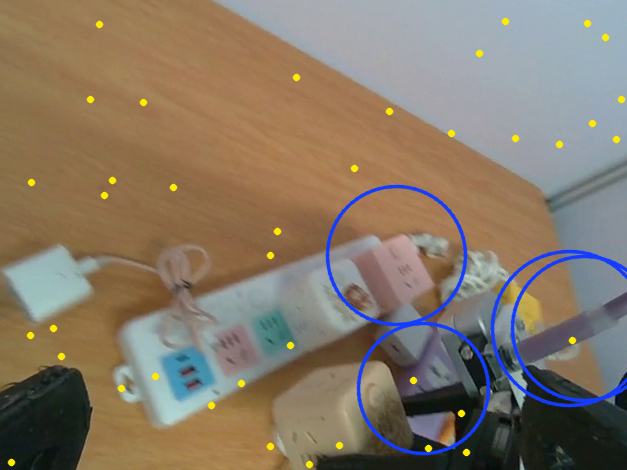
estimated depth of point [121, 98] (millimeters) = 434
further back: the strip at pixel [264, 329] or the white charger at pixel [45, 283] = strip
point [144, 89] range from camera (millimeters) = 454
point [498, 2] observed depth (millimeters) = 591
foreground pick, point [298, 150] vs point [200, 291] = point [200, 291]
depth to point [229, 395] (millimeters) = 376
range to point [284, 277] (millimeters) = 424
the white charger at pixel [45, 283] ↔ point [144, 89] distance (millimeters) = 235
